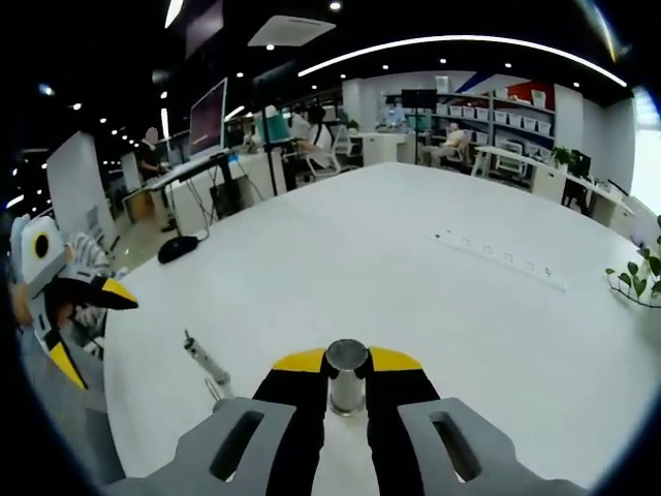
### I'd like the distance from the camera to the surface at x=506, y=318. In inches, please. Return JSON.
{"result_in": 7.8}

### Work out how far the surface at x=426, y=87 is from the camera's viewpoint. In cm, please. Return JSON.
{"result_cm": 390.1}

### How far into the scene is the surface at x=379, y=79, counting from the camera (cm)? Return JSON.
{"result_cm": 449.3}

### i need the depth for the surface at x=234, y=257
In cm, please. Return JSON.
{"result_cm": 36.2}

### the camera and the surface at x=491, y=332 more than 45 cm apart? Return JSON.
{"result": false}

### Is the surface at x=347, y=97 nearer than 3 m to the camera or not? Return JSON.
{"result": false}

